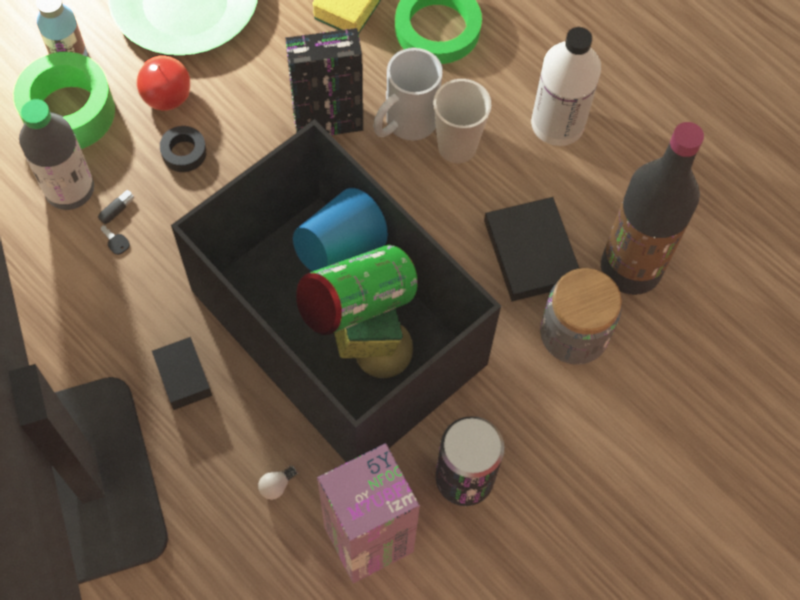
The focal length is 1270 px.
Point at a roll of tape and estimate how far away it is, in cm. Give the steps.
Location: (444, 48)
Opposite edges: (396, 32), (479, 32)
Size in pixels = 479 - 396 = 83 px
True size ≈ 10.7 cm
Distance = focal length · true size / size in pixels = 1270 · 10.7 / 83 = 163.7 cm
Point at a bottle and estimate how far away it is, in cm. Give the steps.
Location: (566, 89)
Opposite edges: (540, 80), (594, 92)
Size in pixels = √((594 - 540)² + (92 - 80)²) = 55 px
True size ≈ 6.5 cm
Distance = focal length · true size / size in pixels = 1270 · 6.5 / 55 = 150.1 cm
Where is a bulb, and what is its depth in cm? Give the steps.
Location: (276, 482)
Opposite edges: (262, 495), (292, 465)
Size in pixels = √((292 - 262)² + (495 - 465)²) = 42 px
True size ≈ 4.7 cm
Distance = focal length · true size / size in pixels = 1270 · 4.7 / 42 = 142.1 cm
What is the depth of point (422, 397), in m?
1.360
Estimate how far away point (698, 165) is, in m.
1.582
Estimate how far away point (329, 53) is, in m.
1.441
